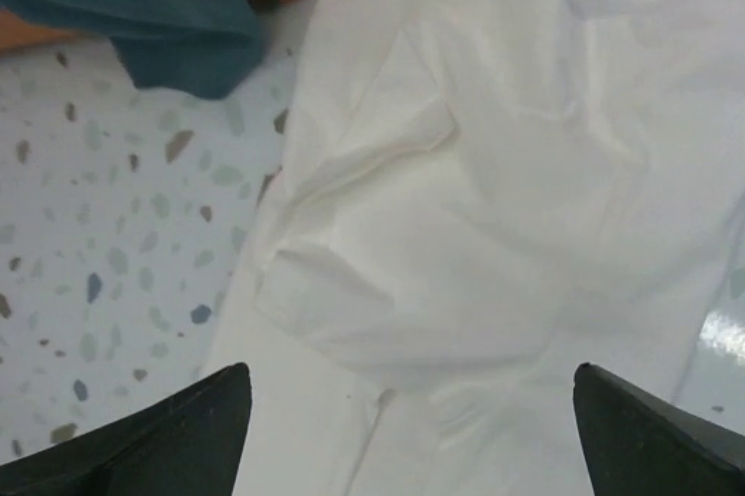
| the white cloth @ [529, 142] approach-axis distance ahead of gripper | 18.3 centimetres |
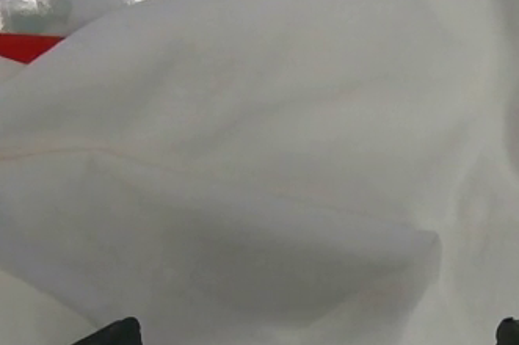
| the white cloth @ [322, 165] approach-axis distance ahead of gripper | 5.1 centimetres |
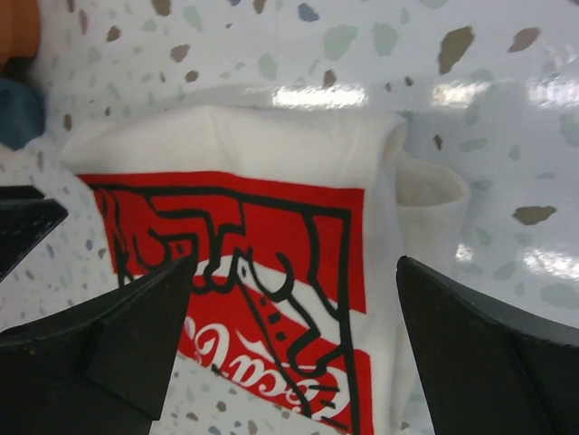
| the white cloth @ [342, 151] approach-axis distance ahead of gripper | 5.6 centimetres |
